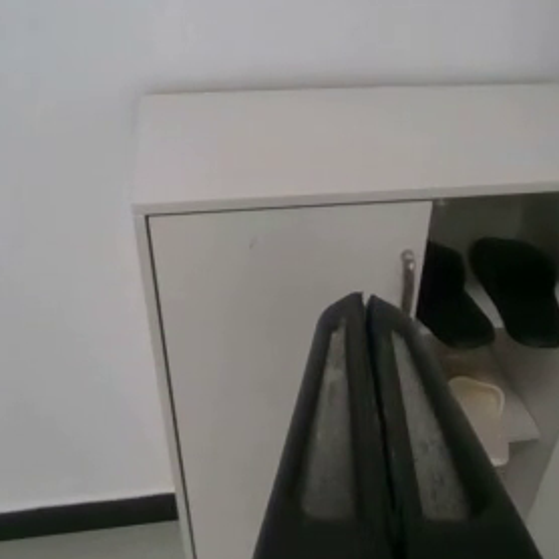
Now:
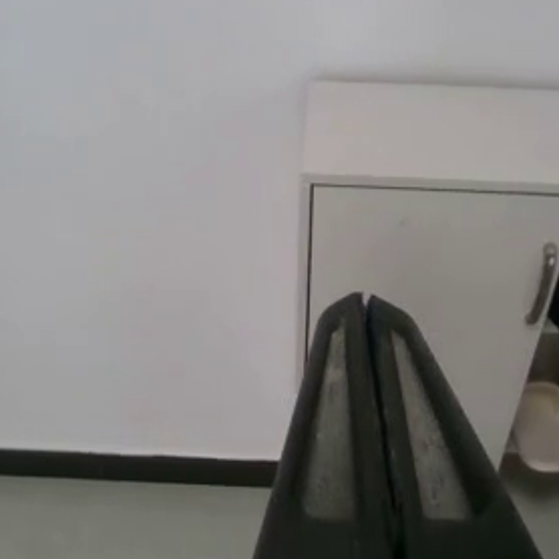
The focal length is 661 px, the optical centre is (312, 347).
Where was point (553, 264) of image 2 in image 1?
[414, 269]
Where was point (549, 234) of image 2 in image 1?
[405, 241]
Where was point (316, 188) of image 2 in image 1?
[152, 218]
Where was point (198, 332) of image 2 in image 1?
[57, 374]
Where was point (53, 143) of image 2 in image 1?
out of view
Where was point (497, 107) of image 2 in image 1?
[340, 110]
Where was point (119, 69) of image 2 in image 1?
out of view
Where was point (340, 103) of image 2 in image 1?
[174, 118]
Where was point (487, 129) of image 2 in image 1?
[331, 135]
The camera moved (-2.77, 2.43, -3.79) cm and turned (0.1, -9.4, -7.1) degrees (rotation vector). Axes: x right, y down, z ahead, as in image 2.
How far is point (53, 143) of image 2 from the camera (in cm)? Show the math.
In image 1: out of view, so can't triangulate
Depth ≈ 77.1 cm
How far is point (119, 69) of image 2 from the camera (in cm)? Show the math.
In image 1: out of view, so can't triangulate
Depth ≈ 71.7 cm
